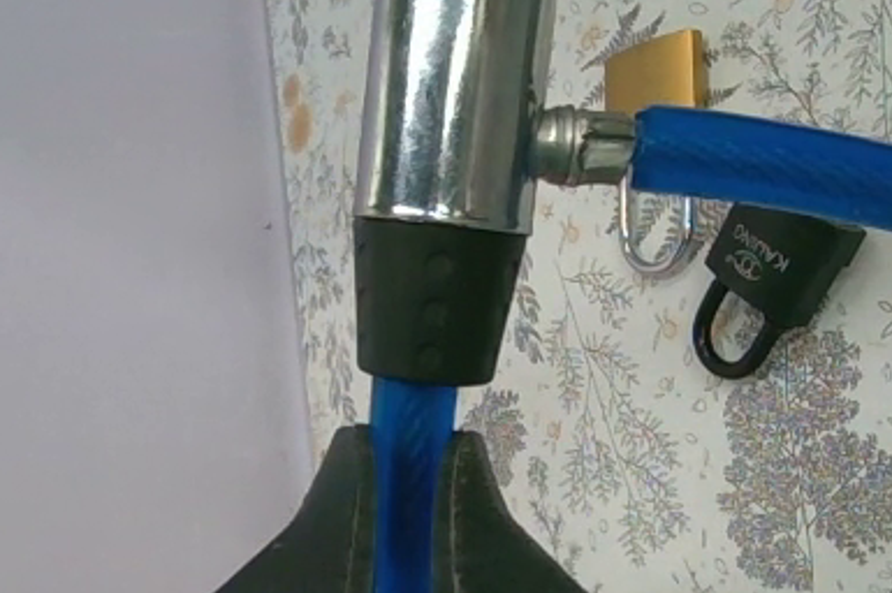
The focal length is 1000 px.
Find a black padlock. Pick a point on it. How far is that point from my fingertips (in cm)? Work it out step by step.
Where the fingertips would meet: pixel (413, 449), depth ≈ 14.9 cm
Black padlock: pixel (781, 253), depth ≈ 40.5 cm
Ahead = object depth - fingertip depth = 40.5 - 14.9 = 25.6 cm
Right of the fingertips ≈ 14.6 cm
Down from the fingertips ≈ -4.7 cm
Total distance = √(ahead² + right² + down²) = √(25.6² + 14.6² + (-4.7)²) = 29.8 cm
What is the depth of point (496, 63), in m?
0.125
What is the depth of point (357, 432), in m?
0.142
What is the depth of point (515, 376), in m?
0.575
